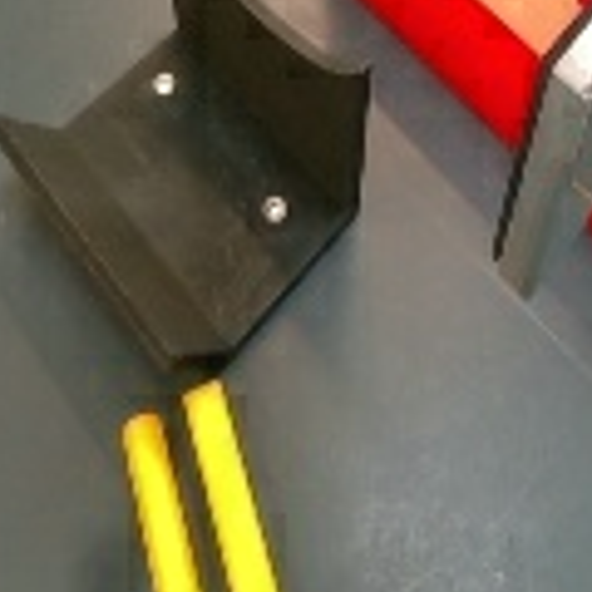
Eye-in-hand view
[INFO] depth to the surface at (249, 540) (inches): 10.8
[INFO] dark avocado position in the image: no dark avocado in view
[INFO] more distant: the surface at (589, 555) or the fixture at (189, 165): fixture at (189, 165)
